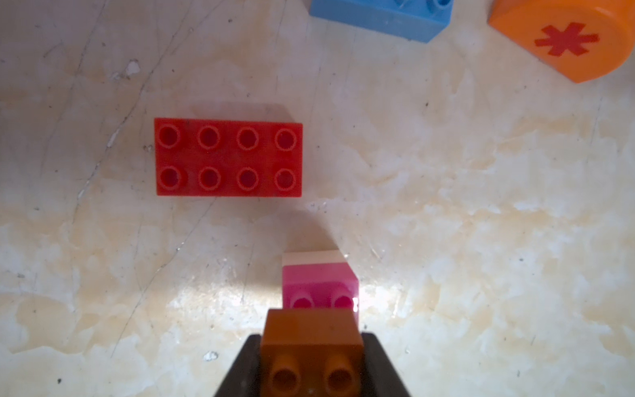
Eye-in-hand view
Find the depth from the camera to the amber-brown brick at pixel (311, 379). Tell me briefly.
It's 0.079 m away.

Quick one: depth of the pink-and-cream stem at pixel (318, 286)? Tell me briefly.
It's roughly 0.109 m from the lens.

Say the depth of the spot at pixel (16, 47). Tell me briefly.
Approximately 0.119 m.

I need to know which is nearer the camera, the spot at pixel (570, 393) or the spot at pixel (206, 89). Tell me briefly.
The spot at pixel (206, 89) is nearer the lens.

